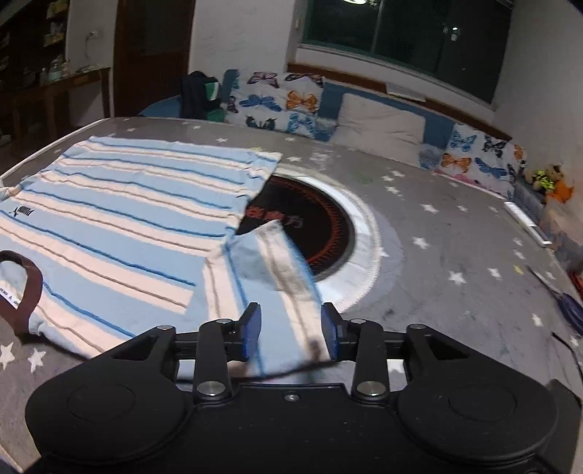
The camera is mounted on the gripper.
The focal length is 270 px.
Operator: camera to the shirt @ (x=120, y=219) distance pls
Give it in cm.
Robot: About 24.1 centimeters.
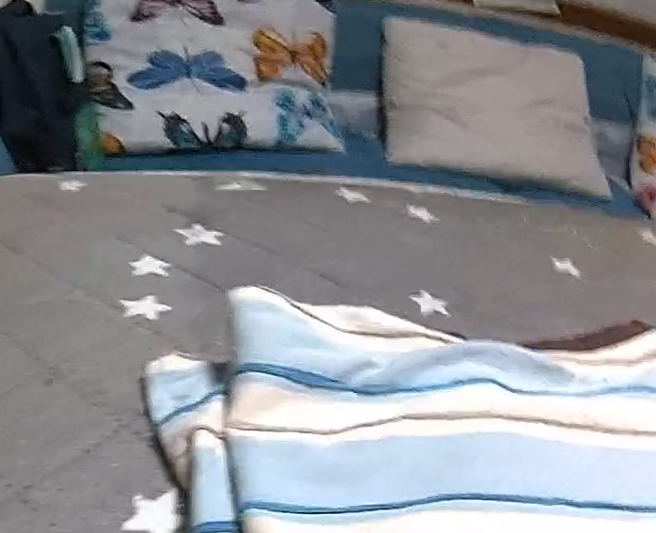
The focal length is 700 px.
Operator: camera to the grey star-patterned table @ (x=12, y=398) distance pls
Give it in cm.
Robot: About 26.1 centimeters.
